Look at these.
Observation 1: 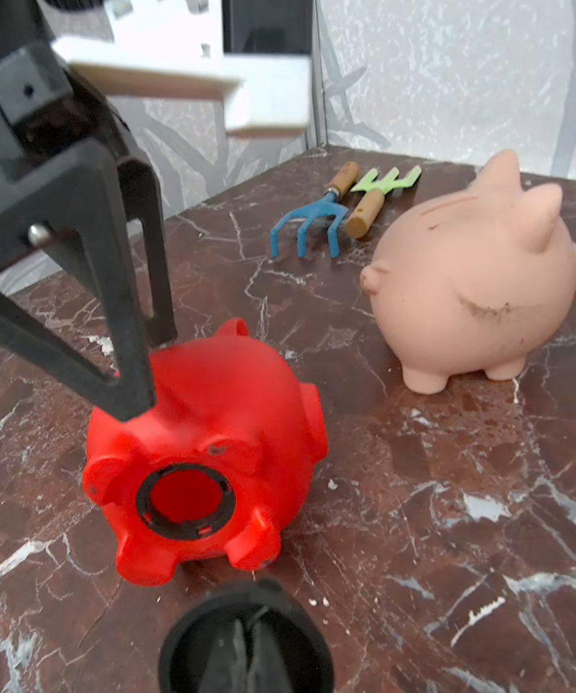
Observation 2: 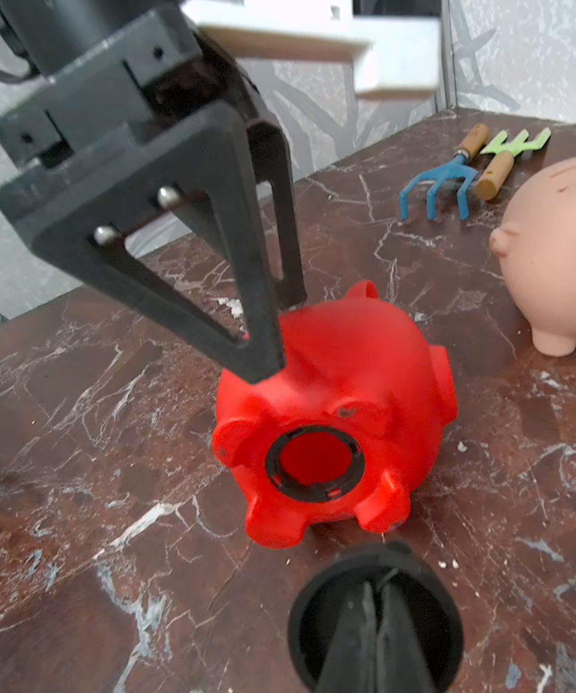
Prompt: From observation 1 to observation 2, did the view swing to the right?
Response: No

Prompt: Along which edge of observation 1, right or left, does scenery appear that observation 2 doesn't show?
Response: Right

